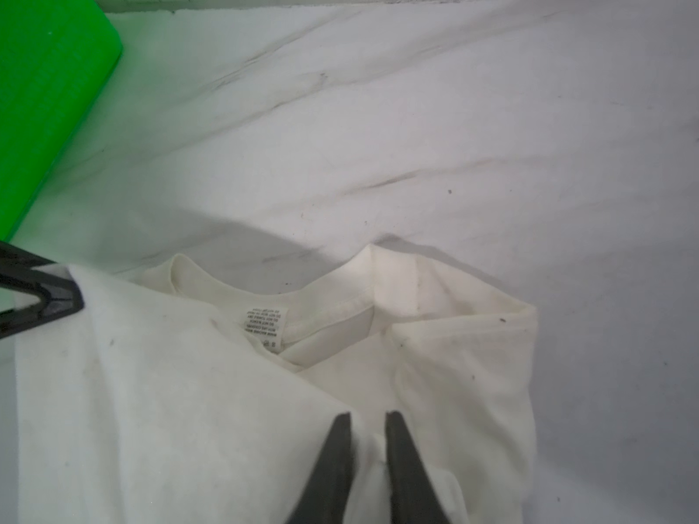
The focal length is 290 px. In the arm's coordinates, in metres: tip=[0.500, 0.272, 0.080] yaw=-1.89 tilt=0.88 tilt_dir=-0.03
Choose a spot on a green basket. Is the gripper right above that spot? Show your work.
Green basket: at (28, 114)
Spot straight below the gripper: (369, 425)
Error right in the image ≈ -0.331 m
Error up in the image ≈ 0.231 m
Image right, in the arm's axes = (cos(yaw), sin(yaw)) = (cos(-1.89), sin(-1.89)) = (-0.314, -0.949)
Image up, in the arm's axes = (-sin(yaw), cos(yaw)) = (0.949, -0.314)
Move = error right × image right + error up × image up = -0.331 × (-0.314, -0.949) + 0.231 × (0.949, -0.314) = (0.323, 0.242) m
New position = tip + move = (0.500, 0.272) + (0.323, 0.242) = (0.823, 0.514) m
Length of the move = √(0.323² + 0.242²) = 0.404 m
Lined up (within 0.02 m)? 0.404 ≥ 0.02, so no
